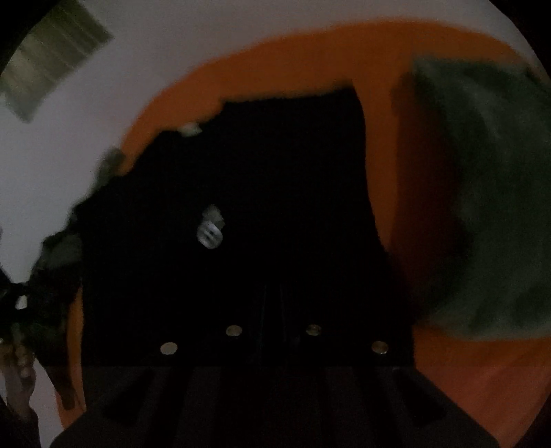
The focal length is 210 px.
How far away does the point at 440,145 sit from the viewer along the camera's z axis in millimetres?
146

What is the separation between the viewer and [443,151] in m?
0.144

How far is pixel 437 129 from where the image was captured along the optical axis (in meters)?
0.148

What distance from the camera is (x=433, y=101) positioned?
5.84 inches
